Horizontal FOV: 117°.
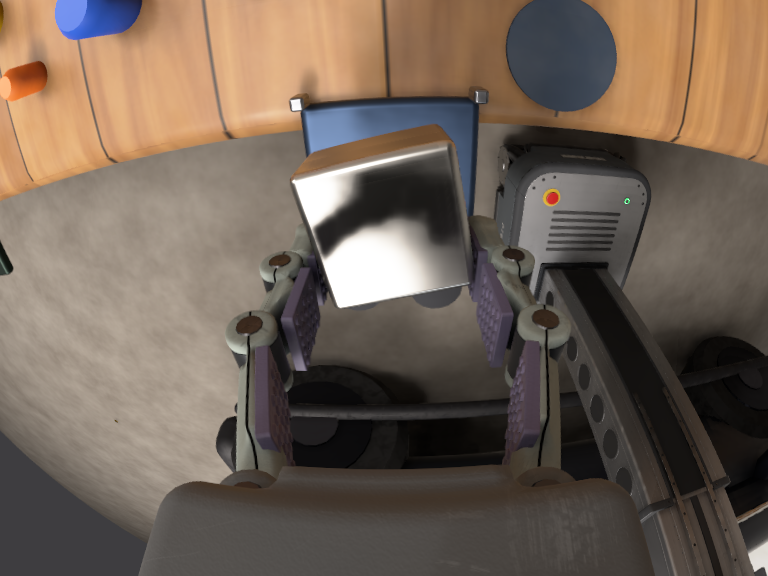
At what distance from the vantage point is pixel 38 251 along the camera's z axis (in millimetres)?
1239

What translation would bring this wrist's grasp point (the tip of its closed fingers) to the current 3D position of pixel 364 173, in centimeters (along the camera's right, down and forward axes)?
(-1.0, -2.3, -3.7)

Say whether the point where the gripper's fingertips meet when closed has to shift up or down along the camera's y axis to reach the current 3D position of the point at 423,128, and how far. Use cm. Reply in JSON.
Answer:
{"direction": "up", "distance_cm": 4.5}

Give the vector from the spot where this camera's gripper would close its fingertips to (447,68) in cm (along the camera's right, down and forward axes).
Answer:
(3.0, -11.0, 3.9)

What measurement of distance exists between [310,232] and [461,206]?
0.152ft

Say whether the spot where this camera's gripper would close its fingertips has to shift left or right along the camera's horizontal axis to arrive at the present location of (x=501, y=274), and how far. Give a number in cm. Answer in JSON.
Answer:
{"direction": "right", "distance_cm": 3.1}

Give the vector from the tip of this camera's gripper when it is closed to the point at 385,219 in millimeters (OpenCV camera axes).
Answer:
(-4, -11, -29)

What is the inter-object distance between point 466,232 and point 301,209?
0.051 metres

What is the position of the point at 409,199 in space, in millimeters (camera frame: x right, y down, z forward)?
(7, -26, 107)

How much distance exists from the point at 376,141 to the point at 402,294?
52mm

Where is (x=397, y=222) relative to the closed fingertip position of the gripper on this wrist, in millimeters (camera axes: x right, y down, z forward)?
(-1, -11, -28)

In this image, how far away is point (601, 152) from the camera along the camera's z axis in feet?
2.970

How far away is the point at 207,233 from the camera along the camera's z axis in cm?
120.5

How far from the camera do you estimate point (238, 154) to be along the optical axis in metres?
1.038

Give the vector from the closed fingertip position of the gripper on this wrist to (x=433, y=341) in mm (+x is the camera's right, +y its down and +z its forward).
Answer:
(194, 224, 1356)

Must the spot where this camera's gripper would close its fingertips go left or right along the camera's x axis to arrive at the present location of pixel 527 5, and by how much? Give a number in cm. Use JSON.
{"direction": "right", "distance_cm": 7.1}

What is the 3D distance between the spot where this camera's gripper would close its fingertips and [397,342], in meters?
1.382

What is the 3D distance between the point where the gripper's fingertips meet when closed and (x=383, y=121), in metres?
0.096

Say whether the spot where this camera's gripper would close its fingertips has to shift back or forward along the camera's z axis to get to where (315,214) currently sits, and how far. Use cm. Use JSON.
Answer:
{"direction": "back", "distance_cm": 3.0}

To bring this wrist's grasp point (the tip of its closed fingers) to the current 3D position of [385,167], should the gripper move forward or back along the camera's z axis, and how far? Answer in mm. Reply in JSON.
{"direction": "back", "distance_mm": 38}
